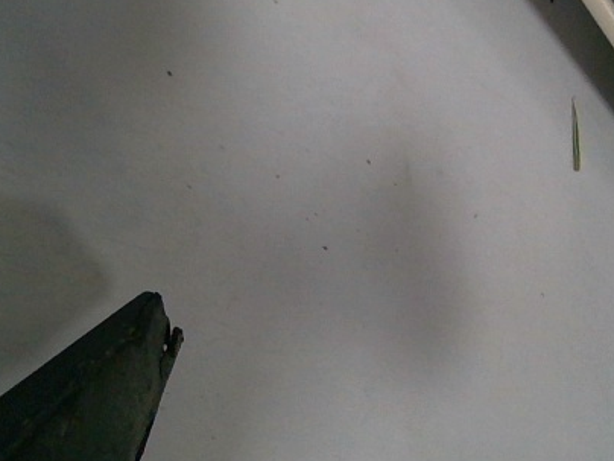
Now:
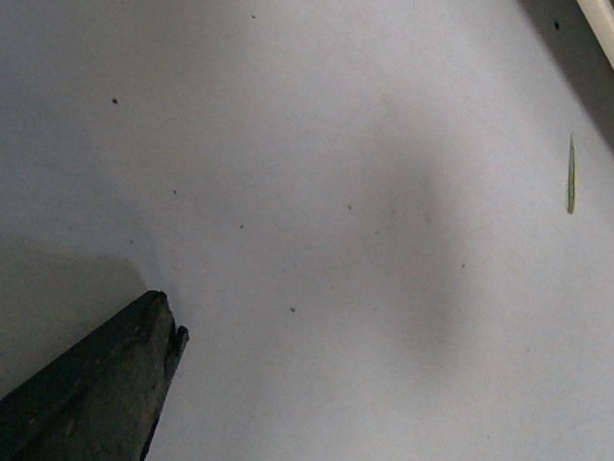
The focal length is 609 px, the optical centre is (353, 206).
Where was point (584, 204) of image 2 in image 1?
[590, 161]
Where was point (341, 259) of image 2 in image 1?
[359, 210]
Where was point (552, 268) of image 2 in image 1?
[562, 223]
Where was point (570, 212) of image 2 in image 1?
[576, 169]
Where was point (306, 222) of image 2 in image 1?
[326, 178]
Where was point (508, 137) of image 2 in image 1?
[510, 102]
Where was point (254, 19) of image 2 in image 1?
[270, 5]
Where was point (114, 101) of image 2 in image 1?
[160, 77]
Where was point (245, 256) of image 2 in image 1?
[275, 205]
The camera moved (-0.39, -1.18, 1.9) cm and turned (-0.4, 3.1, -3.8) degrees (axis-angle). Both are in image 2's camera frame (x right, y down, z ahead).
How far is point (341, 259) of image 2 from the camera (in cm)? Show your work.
In image 1: (359, 210)
Lens distortion: small
With the camera's turn undone = (359, 210) rotated by (0.4, -3.1, 3.8) degrees = (326, 205)
Shift in y = 205 - 259 = -54 px
Pixels from centre = 205 - 206 = -1 px
Depth = (focal length · move down - pixels from centre · move ahead) / shift = (609 · (-1.18) - (-1) · 1.9) / (-54) = (-718.62 - (-1.9)) / (-54) = -716.72 / (-54) = 13.3 cm
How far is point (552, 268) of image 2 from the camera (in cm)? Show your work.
In image 1: (562, 223)
Lens distortion: small
With the camera's turn undone = (562, 223) rotated by (0.4, -3.1, 3.8) degrees = (524, 231)
Shift in y = 231 - 268 = -37 px
Pixels from centre = 231 - 206 = 25 px
Depth = (focal length · move down - pixels from centre · move ahead) / shift = (609 · (-1.18) - 25 · 1.9) / (-37) = (-718.62 - 47.5) / (-37) = -766.12 / (-37) = 20.7 cm
